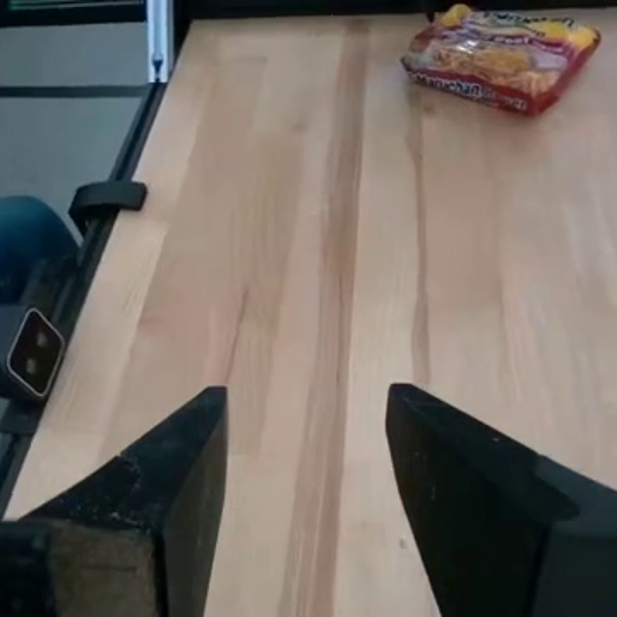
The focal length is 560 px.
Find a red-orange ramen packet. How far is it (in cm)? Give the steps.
Location: (503, 59)
Opposite edges: (410, 48), (576, 70)
Apparent size = √((576 − 410)² + (70 − 48)²) = 167 px
Actual size ≈ 13.0 cm
Distance from the camera = focal length × actual size / apparent size = 560 × 13.0 / 167 = 43.6 cm
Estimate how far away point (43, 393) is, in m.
0.33
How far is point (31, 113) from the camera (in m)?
1.96
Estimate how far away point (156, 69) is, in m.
0.52
